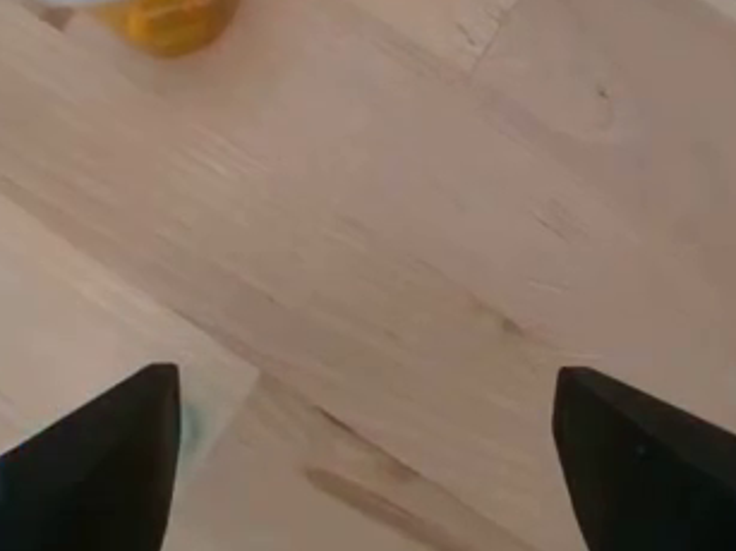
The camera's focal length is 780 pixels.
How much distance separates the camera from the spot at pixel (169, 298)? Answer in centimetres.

20.9 cm.

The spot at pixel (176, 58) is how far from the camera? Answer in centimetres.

20.6 cm.

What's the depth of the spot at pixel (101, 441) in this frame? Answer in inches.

3.0 in.

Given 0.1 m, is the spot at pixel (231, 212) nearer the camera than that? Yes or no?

No.

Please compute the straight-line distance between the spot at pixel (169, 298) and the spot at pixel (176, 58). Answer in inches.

2.6 in.

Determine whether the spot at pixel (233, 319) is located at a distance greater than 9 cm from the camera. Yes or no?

Yes.

